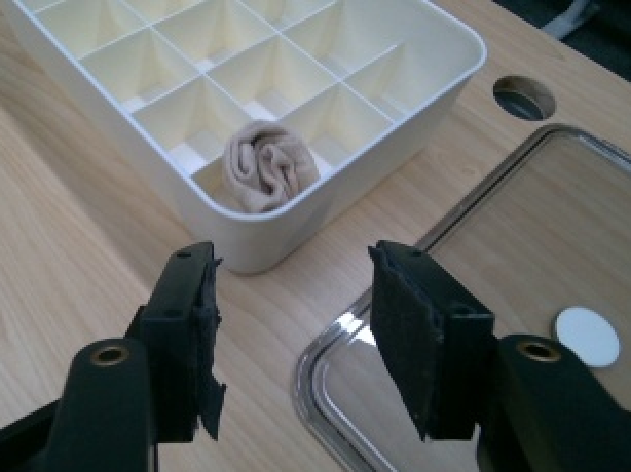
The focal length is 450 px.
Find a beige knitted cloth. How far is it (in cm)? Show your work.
Location: (270, 169)
Endpoints: (230, 190), (300, 139)
Size in pixels = sqrt((300 - 230)^2 + (190 - 139)^2) = 87 px
Physical size: about 5.0 cm
Depth = focal length * physical size / size in pixels = 450 * 5.0 / 87 = 25.9 cm
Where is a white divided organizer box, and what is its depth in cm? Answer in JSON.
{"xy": [354, 103], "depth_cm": 28.0}
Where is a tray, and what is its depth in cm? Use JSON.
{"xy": [566, 234], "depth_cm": 29.1}
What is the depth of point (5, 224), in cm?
27.5
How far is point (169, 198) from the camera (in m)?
0.26
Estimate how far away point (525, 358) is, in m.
0.07
